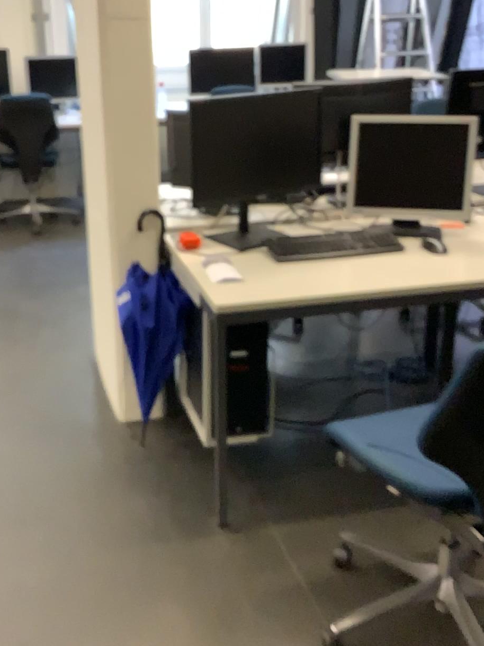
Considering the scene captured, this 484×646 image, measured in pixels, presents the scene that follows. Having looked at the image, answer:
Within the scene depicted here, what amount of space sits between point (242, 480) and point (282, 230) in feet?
2.89

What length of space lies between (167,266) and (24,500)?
0.92 metres

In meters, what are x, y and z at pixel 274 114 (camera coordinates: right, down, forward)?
(0.11, -0.72, 2.94)

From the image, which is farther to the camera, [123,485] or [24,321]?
[24,321]

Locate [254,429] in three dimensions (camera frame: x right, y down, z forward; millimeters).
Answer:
(41, 351, 2858)

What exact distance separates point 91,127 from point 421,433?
1620 mm

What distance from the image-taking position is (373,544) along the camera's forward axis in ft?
8.26

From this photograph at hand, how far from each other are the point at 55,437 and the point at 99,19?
4.95 ft

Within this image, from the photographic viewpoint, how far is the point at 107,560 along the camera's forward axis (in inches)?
98.0

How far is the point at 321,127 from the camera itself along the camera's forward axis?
128 inches

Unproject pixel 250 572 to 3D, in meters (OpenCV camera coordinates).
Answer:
(0.02, 0.70, 2.45)

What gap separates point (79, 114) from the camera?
296 cm

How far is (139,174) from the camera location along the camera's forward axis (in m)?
3.00

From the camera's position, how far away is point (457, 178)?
3.04 m

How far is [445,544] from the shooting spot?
2484mm

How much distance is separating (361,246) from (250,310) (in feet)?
2.00

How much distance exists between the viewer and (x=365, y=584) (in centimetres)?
241

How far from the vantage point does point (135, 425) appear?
3.29 metres

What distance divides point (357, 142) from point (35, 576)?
71.3 inches
